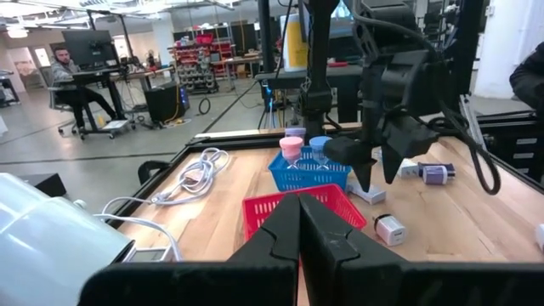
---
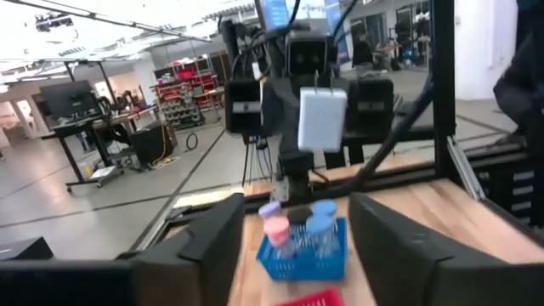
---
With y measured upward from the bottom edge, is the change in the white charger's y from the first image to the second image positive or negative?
positive
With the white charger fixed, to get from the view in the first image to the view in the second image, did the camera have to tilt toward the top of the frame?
no
